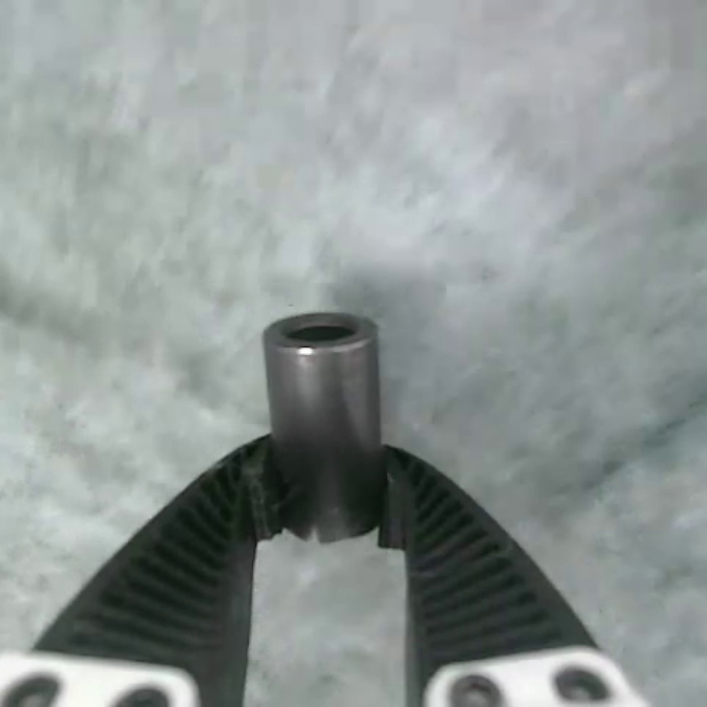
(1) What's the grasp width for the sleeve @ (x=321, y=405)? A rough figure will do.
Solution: Approximately 2 cm.
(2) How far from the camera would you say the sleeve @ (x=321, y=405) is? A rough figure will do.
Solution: 10 cm, roughly.
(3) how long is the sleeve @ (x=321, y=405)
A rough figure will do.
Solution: Somewhere around 4 cm.
